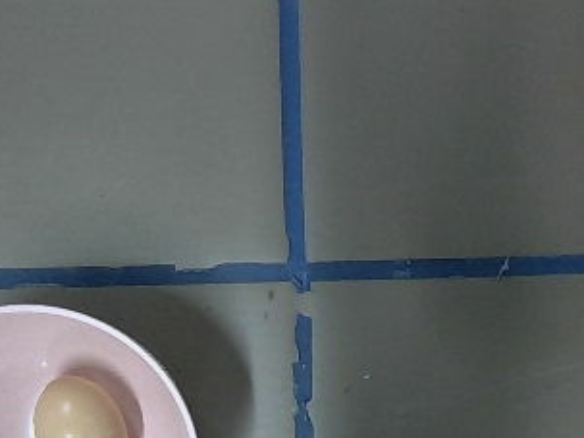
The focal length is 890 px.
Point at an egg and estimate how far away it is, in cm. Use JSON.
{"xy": [76, 417], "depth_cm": 42.6}
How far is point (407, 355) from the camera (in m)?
0.46
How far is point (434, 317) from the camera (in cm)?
45.5
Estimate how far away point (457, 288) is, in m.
0.45
